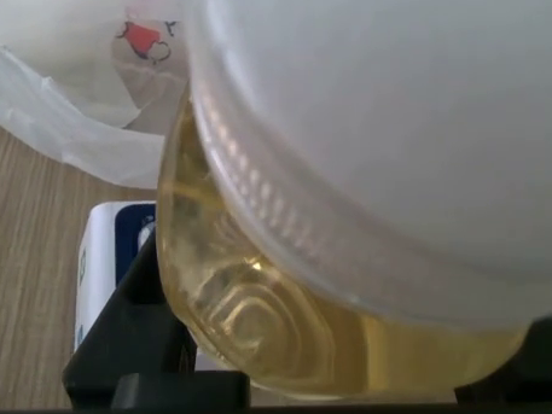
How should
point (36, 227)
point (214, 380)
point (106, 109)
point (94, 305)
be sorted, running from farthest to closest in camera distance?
point (106, 109) > point (36, 227) > point (94, 305) > point (214, 380)

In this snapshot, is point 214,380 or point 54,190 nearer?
point 214,380

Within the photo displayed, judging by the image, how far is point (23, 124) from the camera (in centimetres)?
26.0

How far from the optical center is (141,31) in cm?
36.5

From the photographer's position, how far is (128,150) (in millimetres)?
252

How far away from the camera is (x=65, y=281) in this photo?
0.240 m

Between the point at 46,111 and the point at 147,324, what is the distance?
21.8 cm

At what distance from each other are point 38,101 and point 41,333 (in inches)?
5.42

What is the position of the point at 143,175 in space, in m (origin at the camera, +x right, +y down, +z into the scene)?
(-0.093, -0.022, 0.274)

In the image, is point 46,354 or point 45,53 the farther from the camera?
point 45,53

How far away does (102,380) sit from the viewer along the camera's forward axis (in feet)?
0.226

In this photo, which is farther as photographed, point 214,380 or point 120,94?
point 120,94

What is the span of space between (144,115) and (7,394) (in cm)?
23.2

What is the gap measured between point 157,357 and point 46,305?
0.192m

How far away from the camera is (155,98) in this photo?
362 millimetres

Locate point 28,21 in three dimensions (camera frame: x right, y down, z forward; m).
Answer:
(-0.187, -0.141, 0.292)

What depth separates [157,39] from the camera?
375 millimetres

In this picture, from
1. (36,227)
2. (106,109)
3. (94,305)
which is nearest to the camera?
(94,305)

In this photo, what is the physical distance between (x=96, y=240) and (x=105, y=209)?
0.020 meters

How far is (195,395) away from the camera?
64 millimetres

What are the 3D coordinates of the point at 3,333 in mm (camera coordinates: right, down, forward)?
(-146, 68, 208)

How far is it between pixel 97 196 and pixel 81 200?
0.037ft

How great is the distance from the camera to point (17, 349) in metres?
0.208
